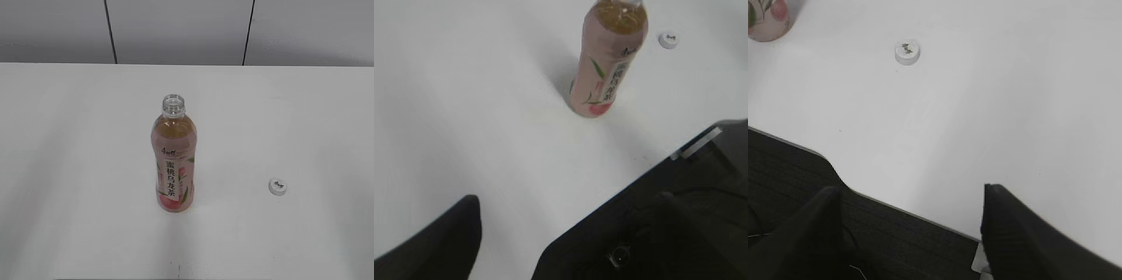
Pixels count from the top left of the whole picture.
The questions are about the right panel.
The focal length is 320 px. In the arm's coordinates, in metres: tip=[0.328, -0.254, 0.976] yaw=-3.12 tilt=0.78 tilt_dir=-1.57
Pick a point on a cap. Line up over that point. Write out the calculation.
Cap: at (907, 51)
Going straight down, the gripper lands at: (903, 253)
Offset right in the image ≈ 0.003 m
Offset up in the image ≈ 0.212 m
Image right, in the arm's axes = (cos(yaw), sin(yaw)) = (cos(-3.12), sin(-3.12)) = (-1.000, -0.022)
Image up, in the arm's axes = (-sin(yaw), cos(yaw)) = (0.022, -1.000)
Move = offset right × image right + offset up × image up = 0.003 × (-1.000, -0.022) + 0.212 × (0.022, -1.000) = (0.002, -0.212) m
Target = tip + move = (0.328, -0.254) + (0.002, -0.212) = (0.330, -0.466) m
Distance to move = √(0.002² + (-0.212)²) = 0.212 m
Lined up to begin with (within 0.02 m)? 0.212 ≥ 0.02, so no
